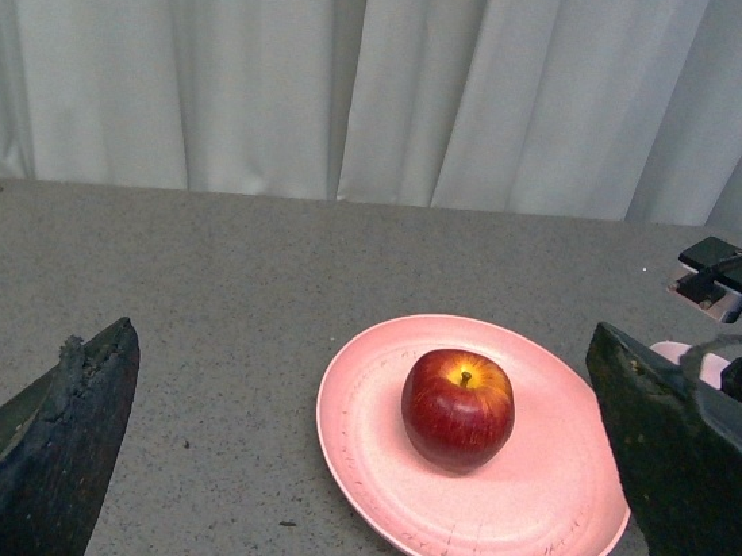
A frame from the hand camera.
How far does the plate seen at x=548, y=495 sit to either side of the jaws? A rough figure will do. Don't use digits.
six inches right
Looking at the image, how far left or right of the fingertips is the apple? A rough figure will do. Don't use digits.
four inches right
Going 9 inches along the direction the fingers point: short of the apple still? Return a boolean.
false
In the camera's picture, would you move the gripper up or down to point at the plate seen at x=548, y=495?
down
